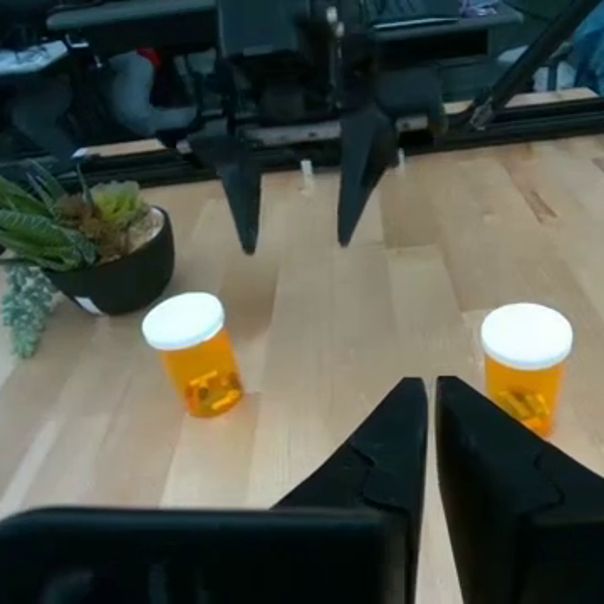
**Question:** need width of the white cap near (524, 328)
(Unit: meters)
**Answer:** approximately 0.043 m

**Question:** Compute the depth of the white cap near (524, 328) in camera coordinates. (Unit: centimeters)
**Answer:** approximately 27.5 cm

